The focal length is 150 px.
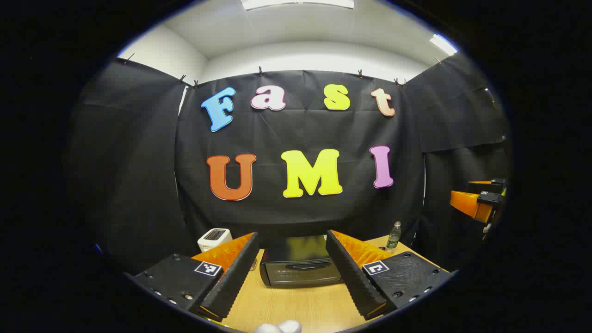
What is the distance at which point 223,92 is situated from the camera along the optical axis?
30.20 inches

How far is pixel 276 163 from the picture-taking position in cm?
76.1

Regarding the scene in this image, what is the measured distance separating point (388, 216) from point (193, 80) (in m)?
1.874

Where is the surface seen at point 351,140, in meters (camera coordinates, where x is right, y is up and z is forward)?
(0.331, 0.194, 0.780)

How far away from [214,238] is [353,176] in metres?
0.783

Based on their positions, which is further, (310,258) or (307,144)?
(307,144)

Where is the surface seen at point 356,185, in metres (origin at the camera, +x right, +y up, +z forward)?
(0.348, -0.094, 0.757)

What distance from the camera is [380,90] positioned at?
79.2 cm

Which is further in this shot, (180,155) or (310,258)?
(180,155)

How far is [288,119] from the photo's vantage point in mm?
776

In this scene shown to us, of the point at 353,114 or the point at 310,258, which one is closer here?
the point at 310,258

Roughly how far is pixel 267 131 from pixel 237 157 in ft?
0.750

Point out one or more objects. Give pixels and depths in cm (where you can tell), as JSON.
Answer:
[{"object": "electric oven", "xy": [300, 265], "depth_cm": 33.6}, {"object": "wooden table", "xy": [296, 310]}]

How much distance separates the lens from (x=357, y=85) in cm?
80.7

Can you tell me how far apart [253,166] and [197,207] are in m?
0.456

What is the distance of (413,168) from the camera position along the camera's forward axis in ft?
2.539

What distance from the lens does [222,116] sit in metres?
0.762

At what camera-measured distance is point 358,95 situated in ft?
2.627
